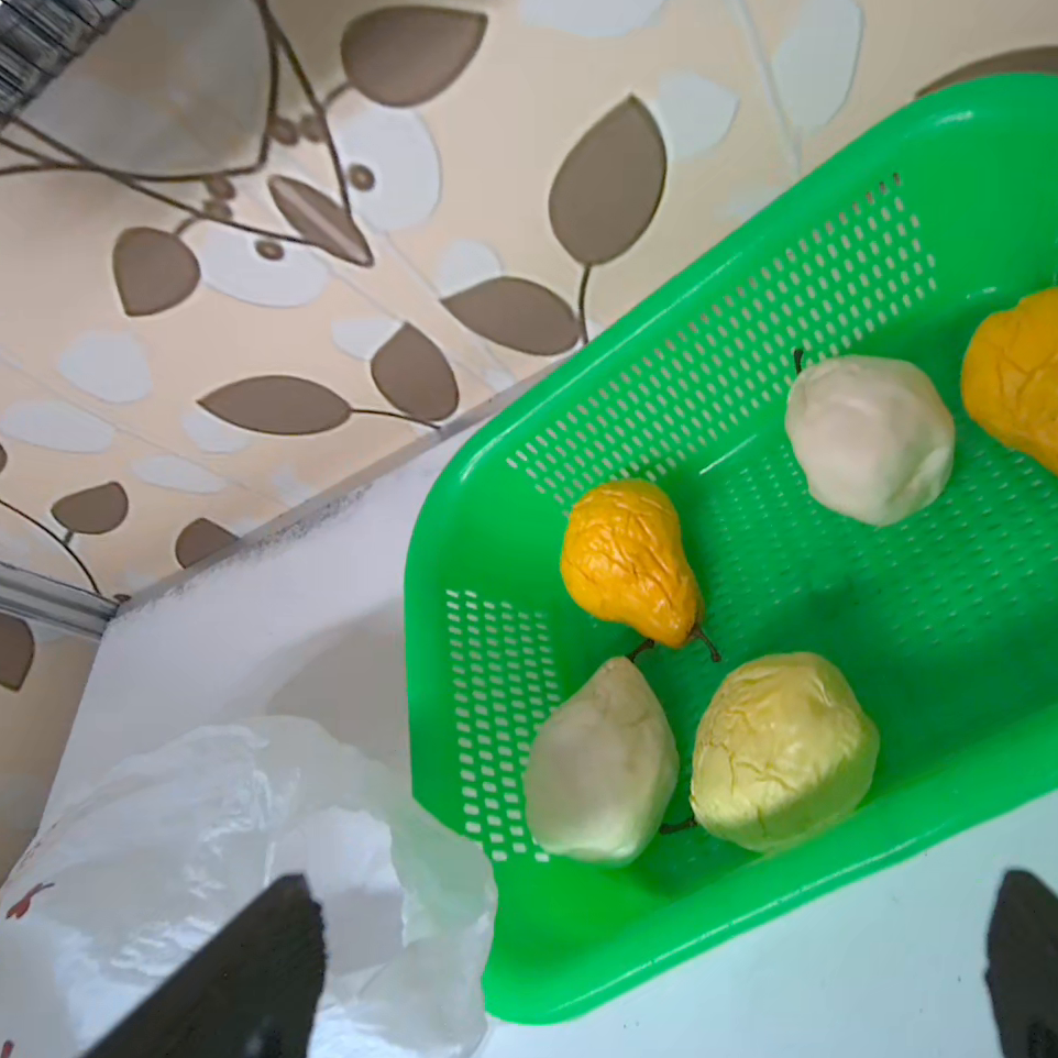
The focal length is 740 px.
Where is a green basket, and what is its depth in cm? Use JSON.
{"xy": [1037, 641], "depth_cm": 30.3}
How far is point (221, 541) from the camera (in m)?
0.733
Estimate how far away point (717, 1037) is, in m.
0.309
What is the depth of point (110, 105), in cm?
40.2
